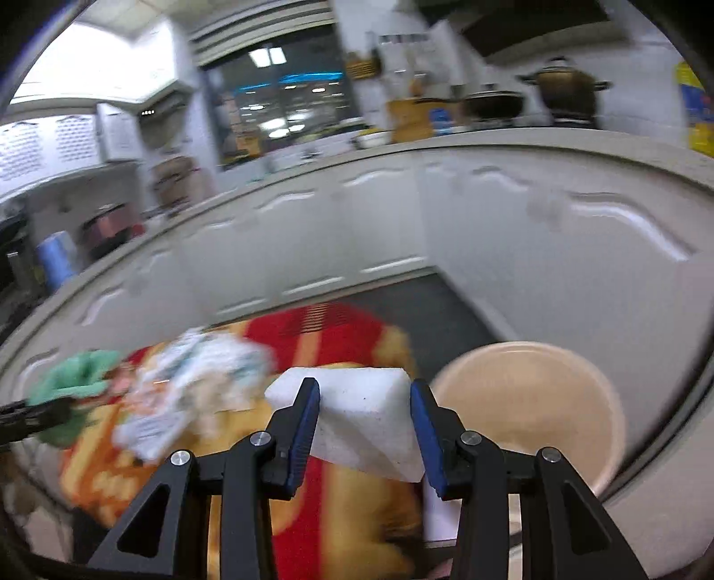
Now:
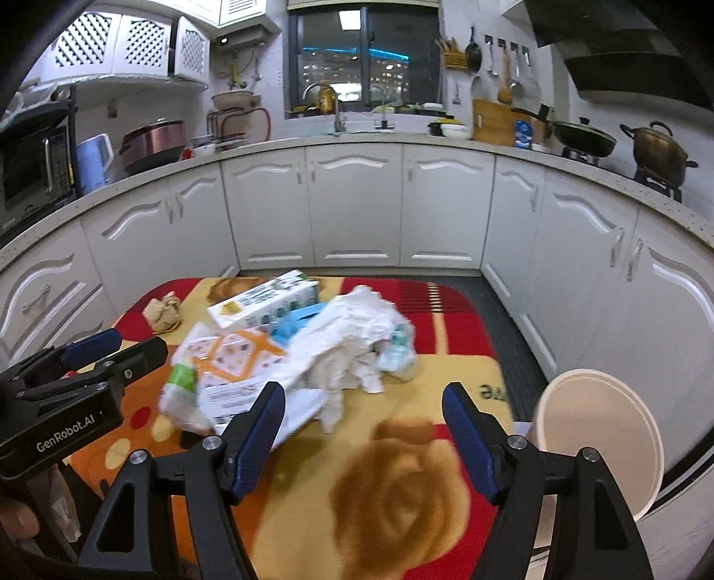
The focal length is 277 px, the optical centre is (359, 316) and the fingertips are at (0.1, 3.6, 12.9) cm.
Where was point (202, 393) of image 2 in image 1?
[134, 425]
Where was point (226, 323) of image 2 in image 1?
[146, 377]
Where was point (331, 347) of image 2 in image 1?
[191, 381]
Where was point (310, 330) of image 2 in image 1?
[184, 372]
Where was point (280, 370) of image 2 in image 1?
[167, 402]
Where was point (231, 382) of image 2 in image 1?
[150, 415]
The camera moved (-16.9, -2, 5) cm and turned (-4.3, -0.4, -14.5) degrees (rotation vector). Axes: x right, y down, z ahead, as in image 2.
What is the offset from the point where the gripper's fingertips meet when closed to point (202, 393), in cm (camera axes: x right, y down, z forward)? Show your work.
Same point in image 1: (134, 425)
Lens distortion: too large to triangulate
Depth by eye: about 18.2 cm
Right of the camera: about -12.1 cm
Down from the camera: about 5.9 cm
Offset = (right, down, depth) - fingertips = (-12.1, 5.9, 18.2) - (0.1, 3.6, 12.9) = (-12.2, 2.3, 5.3) cm
Between the fingers? no
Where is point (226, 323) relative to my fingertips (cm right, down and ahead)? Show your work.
Same point in image 1: (146, 377)
Lens distortion: too large to triangulate
Depth by eye: about 24.6 cm
Right of the camera: about -12.9 cm
Down from the camera: about 0.6 cm
Offset = (right, down, depth) - fingertips = (-12.9, 0.6, 24.6) - (0.1, 3.6, 12.9) = (-13.0, -3.0, 11.7) cm
Between the fingers? no
